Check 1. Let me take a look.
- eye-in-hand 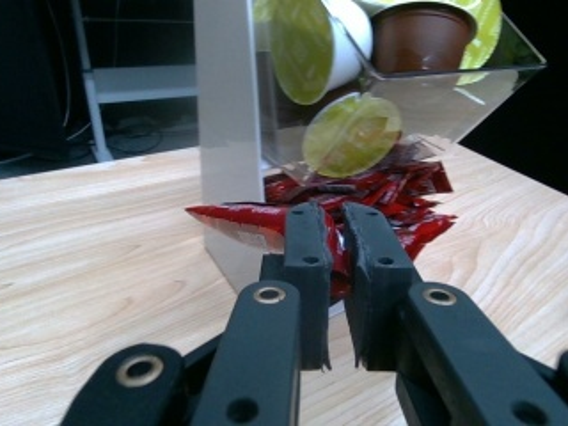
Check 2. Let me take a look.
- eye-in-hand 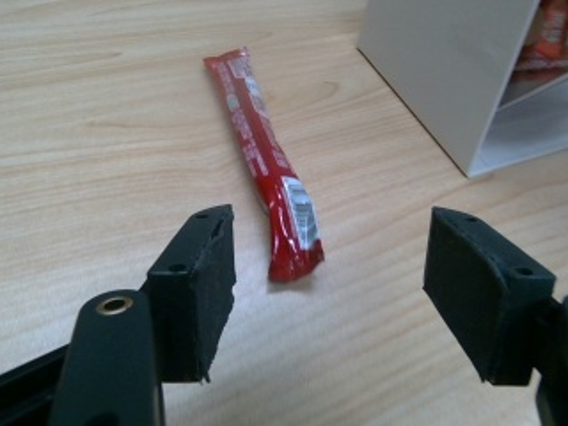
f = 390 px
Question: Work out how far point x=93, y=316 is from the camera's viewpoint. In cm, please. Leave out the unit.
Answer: 6.4

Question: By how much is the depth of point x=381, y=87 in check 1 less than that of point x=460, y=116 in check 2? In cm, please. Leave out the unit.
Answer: 3.9

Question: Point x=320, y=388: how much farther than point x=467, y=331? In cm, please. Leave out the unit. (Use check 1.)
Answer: 19.3

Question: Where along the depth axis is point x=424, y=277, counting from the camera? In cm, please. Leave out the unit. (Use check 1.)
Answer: 35.3

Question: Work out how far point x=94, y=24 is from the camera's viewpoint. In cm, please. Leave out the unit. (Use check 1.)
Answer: 164.1

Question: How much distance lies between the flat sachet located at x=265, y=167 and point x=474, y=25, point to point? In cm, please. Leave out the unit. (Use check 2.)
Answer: 11.6

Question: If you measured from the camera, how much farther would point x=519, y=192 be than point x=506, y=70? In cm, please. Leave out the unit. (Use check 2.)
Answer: 3.6

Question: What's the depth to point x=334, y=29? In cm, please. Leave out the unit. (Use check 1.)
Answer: 15.6

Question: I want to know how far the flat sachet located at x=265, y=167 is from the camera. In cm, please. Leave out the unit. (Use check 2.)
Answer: 17.3

